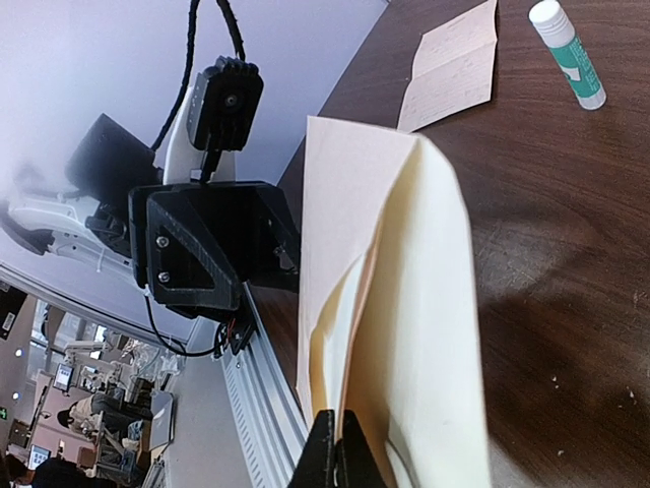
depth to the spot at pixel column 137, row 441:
2253 mm
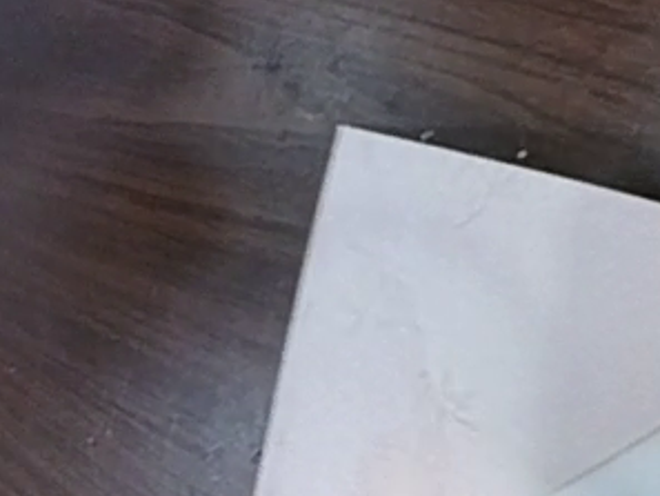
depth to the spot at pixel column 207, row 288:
195 mm
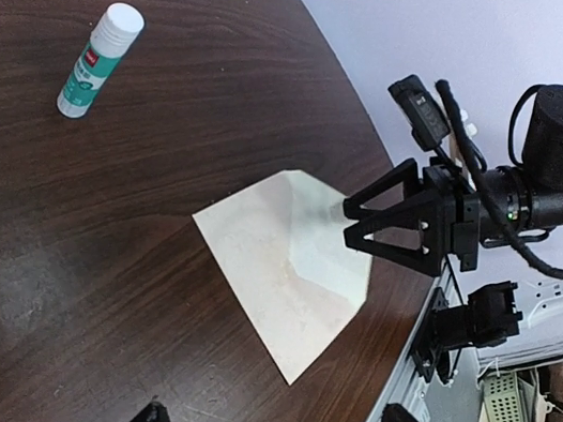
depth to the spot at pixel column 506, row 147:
573 mm
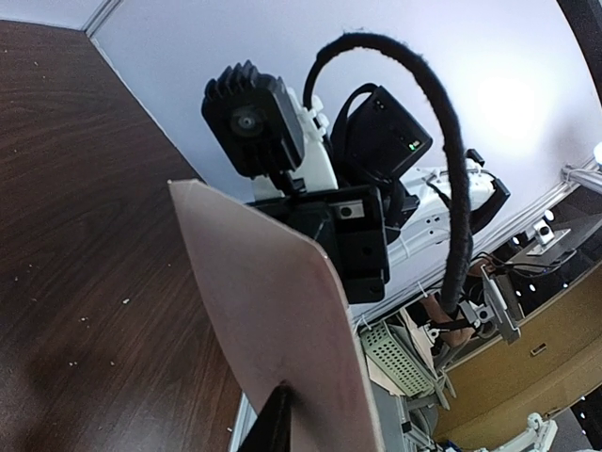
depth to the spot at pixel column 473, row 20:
510 mm
